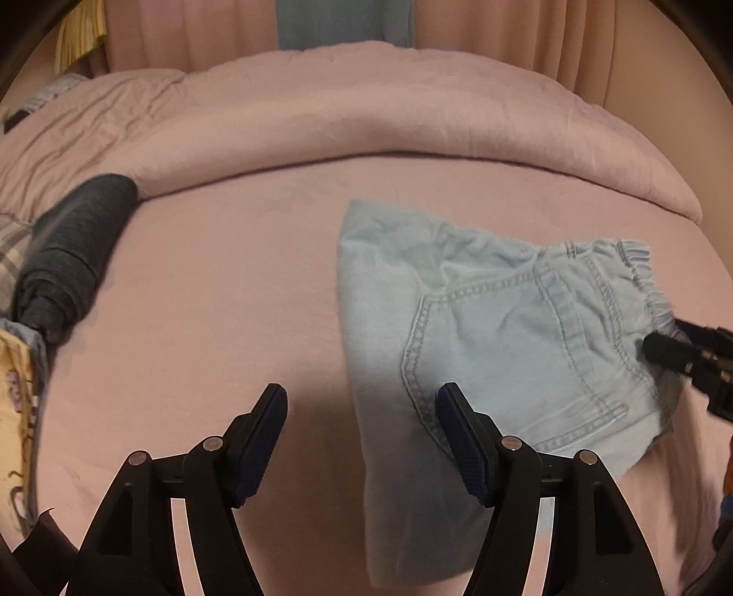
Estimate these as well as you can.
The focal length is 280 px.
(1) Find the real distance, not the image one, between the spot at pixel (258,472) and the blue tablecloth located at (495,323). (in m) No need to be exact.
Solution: not visible
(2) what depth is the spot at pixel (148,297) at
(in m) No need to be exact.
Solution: 0.19
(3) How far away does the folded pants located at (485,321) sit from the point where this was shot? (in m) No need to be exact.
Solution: 0.14
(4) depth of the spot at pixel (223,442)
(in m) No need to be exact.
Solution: 0.07
